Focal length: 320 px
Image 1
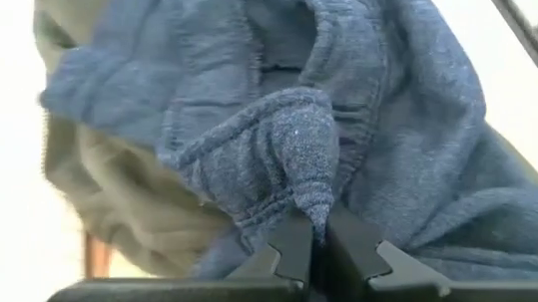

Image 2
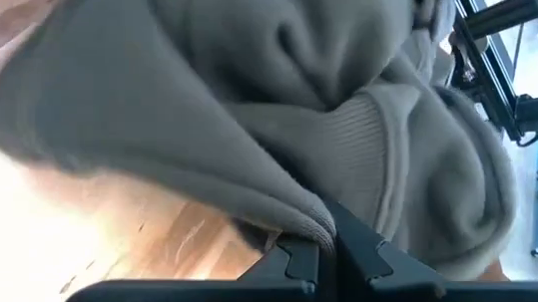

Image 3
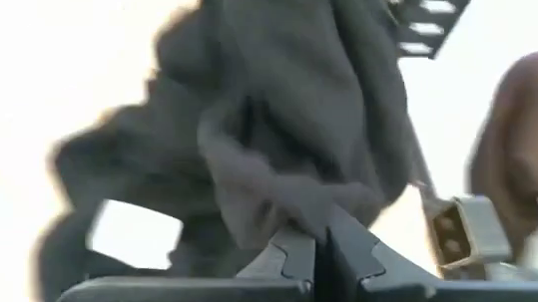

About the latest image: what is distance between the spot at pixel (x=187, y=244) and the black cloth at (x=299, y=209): Roughly 15.8 centimeters
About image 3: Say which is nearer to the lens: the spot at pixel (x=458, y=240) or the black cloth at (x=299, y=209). The black cloth at (x=299, y=209)
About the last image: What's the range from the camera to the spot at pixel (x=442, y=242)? Roughly 23.2 centimeters
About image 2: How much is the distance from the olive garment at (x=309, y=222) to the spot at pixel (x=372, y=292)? Roughly 2.9 centimeters
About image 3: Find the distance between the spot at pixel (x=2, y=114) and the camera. Roughly 30.6 centimeters
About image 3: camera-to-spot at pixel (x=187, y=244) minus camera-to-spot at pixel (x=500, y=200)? Roughly -38.5 centimeters
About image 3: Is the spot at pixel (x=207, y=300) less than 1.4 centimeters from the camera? No
